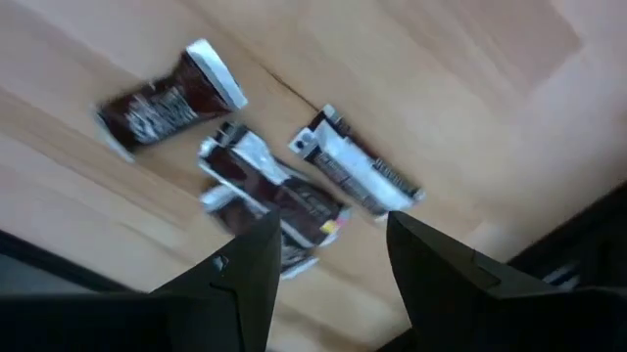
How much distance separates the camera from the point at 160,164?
0.17m

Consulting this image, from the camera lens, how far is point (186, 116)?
0.14 m

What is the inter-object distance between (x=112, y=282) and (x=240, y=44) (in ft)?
0.61

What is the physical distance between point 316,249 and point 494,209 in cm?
10.5

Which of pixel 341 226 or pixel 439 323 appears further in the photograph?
pixel 341 226

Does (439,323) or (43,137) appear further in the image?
(43,137)

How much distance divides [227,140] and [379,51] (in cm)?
7.9

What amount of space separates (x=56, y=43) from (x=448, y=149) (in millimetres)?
191

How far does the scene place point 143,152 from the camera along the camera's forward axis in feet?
0.55

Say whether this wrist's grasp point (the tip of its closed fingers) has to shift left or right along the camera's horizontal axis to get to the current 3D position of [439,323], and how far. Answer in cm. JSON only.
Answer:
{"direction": "right", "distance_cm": 1.9}

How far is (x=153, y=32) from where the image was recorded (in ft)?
0.45

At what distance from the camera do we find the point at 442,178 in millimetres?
169

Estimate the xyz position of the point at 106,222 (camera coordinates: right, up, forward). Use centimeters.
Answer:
(-12.6, -2.9, 19.2)

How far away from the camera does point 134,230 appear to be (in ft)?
0.64

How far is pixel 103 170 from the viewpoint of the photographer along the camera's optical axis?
0.572ft

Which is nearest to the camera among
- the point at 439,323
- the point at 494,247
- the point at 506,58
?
the point at 439,323

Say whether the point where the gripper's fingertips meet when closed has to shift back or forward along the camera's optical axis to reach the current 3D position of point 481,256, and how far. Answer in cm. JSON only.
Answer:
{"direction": "back", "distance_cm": 3.6}

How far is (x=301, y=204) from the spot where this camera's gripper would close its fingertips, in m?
0.06

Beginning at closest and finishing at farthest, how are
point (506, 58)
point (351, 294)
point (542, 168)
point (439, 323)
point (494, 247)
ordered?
point (439, 323) < point (506, 58) < point (542, 168) < point (494, 247) < point (351, 294)

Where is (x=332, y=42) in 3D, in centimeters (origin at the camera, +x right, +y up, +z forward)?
(0.9, 5.7, 13.8)

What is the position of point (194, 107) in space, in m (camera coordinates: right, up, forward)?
(-0.052, 0.030, 0.139)

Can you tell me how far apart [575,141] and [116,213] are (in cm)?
25.3

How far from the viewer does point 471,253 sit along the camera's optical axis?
0.07 metres

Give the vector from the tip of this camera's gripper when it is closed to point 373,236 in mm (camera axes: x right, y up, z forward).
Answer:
(26, -19, 82)

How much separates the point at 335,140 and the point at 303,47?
4.4 centimetres

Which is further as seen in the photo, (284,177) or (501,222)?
(501,222)

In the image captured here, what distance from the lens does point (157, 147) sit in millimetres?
166
